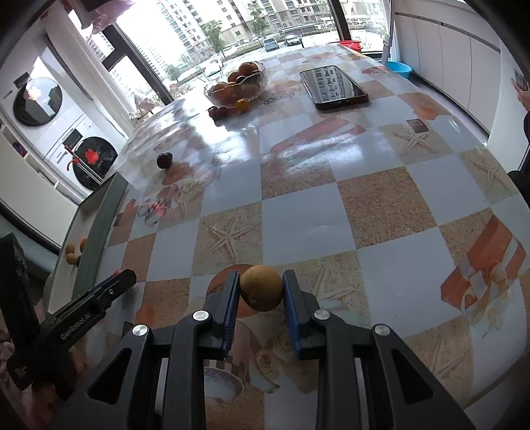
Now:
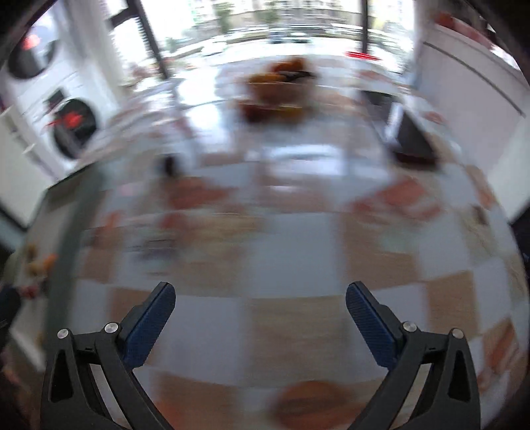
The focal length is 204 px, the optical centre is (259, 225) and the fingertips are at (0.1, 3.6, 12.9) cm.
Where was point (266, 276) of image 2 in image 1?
[212, 202]
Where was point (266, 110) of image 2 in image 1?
[229, 109]
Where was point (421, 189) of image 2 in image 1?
[342, 122]
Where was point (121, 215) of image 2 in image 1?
[135, 201]
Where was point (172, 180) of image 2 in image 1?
[166, 170]
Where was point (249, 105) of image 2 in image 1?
[218, 108]
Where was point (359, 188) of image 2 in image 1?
[286, 136]
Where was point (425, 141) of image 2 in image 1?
[355, 87]
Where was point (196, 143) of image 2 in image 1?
[184, 144]
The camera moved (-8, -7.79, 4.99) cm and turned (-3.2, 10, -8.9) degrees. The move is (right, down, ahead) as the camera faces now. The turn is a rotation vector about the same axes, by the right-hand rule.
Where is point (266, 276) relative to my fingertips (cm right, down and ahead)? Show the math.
In image 1: (212, 202)
Lens distortion: small
With the camera's turn undone = (212, 202) rotated by (3.2, -10, 8.9) degrees = (177, 178)
Shift in y = 178 - 276 = -98 px
Pixels from centre = 178 - 225 = -47 px
Depth = (focal length * move down - pixels from centre * move ahead) / shift = (204 * (-7.79) - (-47) * 4.99) / (-98) = (-1589.16 - (-234.53)) / (-98) = -1354.63 / (-98) = 13.8 cm
Right of the camera = (x - centre x) * depth / focal length = (266 - 259) * 13.8 / 204 = 0.5 cm
Down from the camera = (y - centre y) * depth / focal length = (276 - 225) * 13.8 / 204 = 3.5 cm
Offset = (right, down, depth) - fingertips = (0.5, 3.5, 13.8) - (0.1, 3.6, 12.9) = (0.4, -0.1, 0.9) cm
Would closing now pinch that exact spot? maybe
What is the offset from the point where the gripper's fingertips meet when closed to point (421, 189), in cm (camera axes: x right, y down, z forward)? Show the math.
In image 1: (342, 122)
Lens distortion: too large to triangulate
Depth ≈ 15.1 cm
Right of the camera ≈ 15.9 cm
Down from the camera ≈ -3.6 cm
Offset = (right, down, depth) - fingertips = (15.9, -3.6, 15.1) - (0.1, 3.6, 12.9) = (15.8, -7.2, 2.2) cm
Would closing now pinch that exact spot? no
